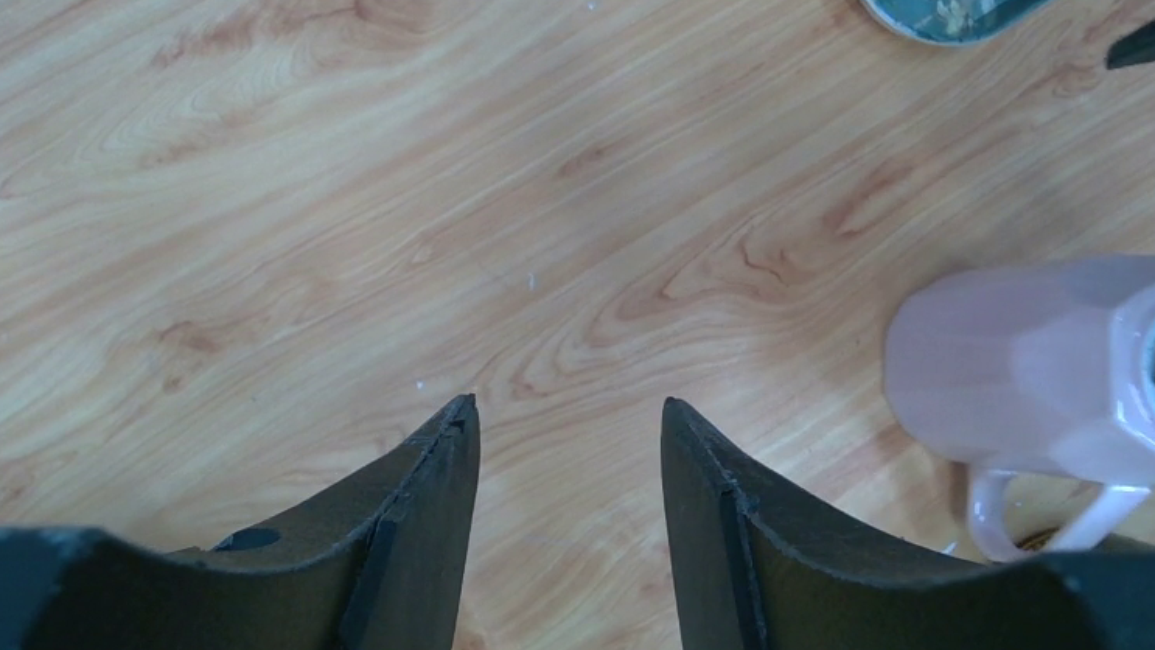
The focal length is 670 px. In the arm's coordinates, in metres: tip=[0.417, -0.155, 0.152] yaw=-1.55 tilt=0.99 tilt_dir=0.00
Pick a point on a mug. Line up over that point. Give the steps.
Mug: pixel (1031, 349)
Going straight down, the gripper lands at: (558, 403)
Error right in the image ≈ 0.151 m
Error up in the image ≈ 0.020 m
Image right, in the arm's axes = (cos(yaw), sin(yaw)) = (cos(-1.55), sin(-1.55)) = (0.021, -1.000)
Image up, in the arm's axes = (-sin(yaw), cos(yaw)) = (1.000, 0.021)
Move = error right · image right + error up · image up = 0.151 · (0.021, -1.000) + 0.020 · (1.000, 0.021) = (0.023, -0.151) m
New position = tip + move = (0.417, -0.155) + (0.023, -0.151) = (0.440, -0.306) m
Distance to move = √(0.023² + (-0.151)²) = 0.153 m
Lined up before the move (within 0.02 m)? 0.153 ≥ 0.02, so no
